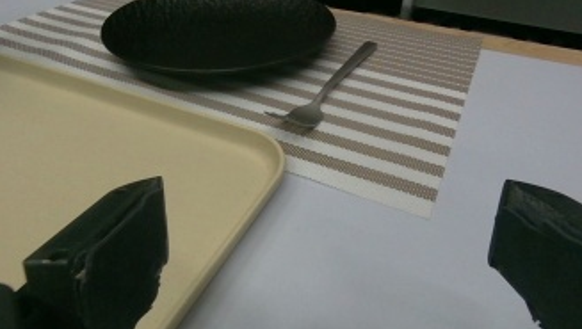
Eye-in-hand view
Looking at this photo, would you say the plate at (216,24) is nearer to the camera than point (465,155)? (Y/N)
N.
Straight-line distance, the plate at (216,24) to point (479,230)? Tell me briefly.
Roughly 30.7 centimetres.
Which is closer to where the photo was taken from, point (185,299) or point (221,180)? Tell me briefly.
Should be point (185,299).
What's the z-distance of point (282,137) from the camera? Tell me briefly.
25.8 centimetres.
